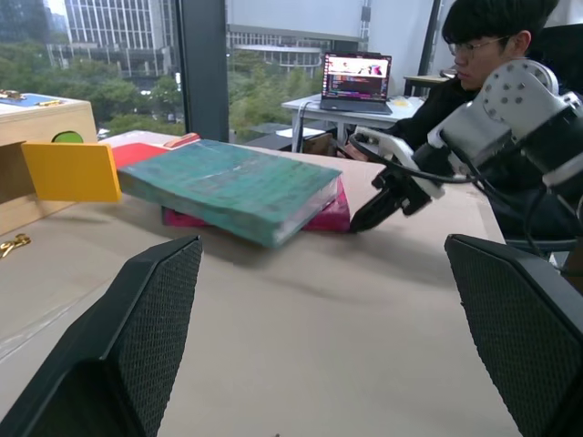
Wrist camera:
### How far into the scene is point 56,320, counting from the camera in centimeters? Number only.
28.0

### I need to know which of point 72,311 and point 92,179 is farther from the camera.
point 92,179

### How far away does point 63,237 sit from the point where this was shot in centimeters? Number only.
39.1

